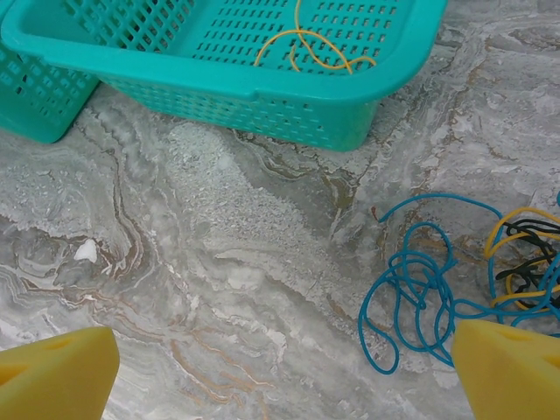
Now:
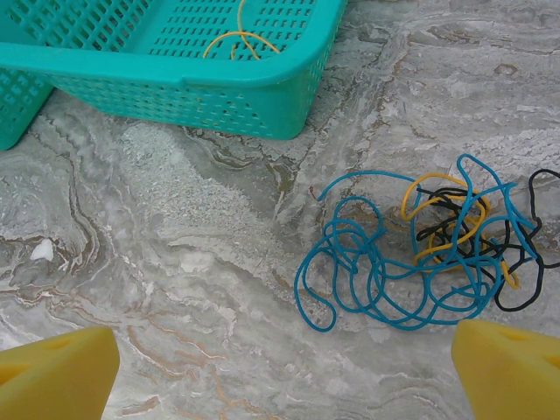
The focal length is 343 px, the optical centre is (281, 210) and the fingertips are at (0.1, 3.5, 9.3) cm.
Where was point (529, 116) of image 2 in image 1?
out of view
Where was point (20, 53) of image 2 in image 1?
[77, 53]
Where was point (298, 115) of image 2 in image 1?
[364, 128]
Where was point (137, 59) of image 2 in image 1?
[200, 66]
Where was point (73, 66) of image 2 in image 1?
[130, 70]
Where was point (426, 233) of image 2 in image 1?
[507, 272]
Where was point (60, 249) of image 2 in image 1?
[104, 251]
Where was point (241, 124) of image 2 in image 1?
[299, 134]
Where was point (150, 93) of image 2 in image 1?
[207, 97]
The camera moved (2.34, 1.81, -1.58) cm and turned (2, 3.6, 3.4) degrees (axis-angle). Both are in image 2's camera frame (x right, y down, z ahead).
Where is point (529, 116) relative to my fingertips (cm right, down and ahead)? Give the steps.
Same point in image 1: out of view, so can't triangulate
Depth ~ 22.7 cm
Right of the camera ~ 16.7 cm
Down from the camera ~ -6.3 cm
From the fingertips = (right, down, depth) - fingertips = (16.7, -6.3, 22.7) - (0.1, 3.5, 9.3) = (16.6, -9.8, 13.4) cm
Between the fingers? no
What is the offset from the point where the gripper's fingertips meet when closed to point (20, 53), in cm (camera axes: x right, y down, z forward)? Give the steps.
Same point in image 1: (77, 53)
Lens distortion: small
Without the rotation = (77, 53) rotated by (-2, -3.6, -3.4) degrees = (41, 74)
Disparity in x = 41 - 20 = 21 px
Pixels from centre = 41 - 281 = -240 px
Depth = (focal length * move right - pixels from centre * move ahead) / disparity = (343 * 2.34 - (-240) * (-1.58)) / 21 = (802.62 - 379.2) / 21 = 423.42 / 21 = 20.2 cm
Right of the camera = (x - centre x) * depth / focal length = (20 - 281) * 20.2 / 343 = -15.4 cm
Down from the camera = (y - centre y) * depth / focal length = (53 - 210) * 20.2 / 343 = -9.2 cm
From the fingertips = (right, down, depth) - fingertips = (-15.4, -9.2, 20.2) - (0.1, 3.5, 9.3) = (-15.5, -12.7, 10.9) cm
Between the fingers? no
